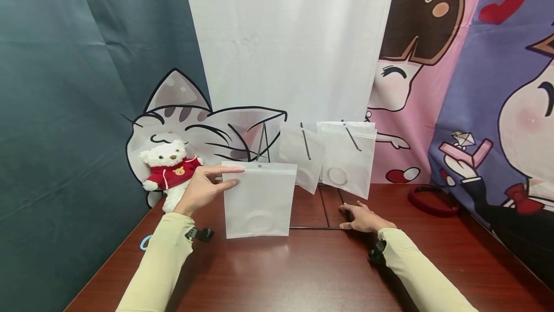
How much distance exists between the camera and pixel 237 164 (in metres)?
0.425

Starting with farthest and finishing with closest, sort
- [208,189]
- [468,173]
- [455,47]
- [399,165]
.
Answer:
[399,165], [468,173], [455,47], [208,189]

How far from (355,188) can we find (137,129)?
0.710 meters

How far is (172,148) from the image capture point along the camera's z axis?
68.7 cm

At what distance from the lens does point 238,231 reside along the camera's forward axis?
51.5 centimetres

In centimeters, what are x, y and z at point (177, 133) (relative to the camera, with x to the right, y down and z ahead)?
(-35.7, -8.9, 72.8)

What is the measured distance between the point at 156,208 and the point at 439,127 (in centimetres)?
93.8

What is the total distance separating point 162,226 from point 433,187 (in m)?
0.841

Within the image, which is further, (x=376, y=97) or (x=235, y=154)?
(x=235, y=154)

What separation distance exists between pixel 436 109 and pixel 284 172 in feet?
1.691

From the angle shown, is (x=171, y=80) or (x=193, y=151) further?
(x=193, y=151)

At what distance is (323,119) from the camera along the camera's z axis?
0.630m

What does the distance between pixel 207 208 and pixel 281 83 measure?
44.9 cm

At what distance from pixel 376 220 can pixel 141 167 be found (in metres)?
0.711

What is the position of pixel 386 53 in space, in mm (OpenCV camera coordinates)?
(305, -314, 561)

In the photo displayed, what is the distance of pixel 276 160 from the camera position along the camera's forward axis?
2.337 ft

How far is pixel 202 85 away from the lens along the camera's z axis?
0.624 meters

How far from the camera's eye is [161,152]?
669mm

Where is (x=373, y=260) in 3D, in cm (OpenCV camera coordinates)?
(22.6, 27.1, 47.3)

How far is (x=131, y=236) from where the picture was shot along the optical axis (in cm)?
57.4

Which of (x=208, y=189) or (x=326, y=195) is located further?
(x=326, y=195)

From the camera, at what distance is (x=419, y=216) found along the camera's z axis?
0.602 m

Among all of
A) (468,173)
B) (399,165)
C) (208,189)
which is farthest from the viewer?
(399,165)
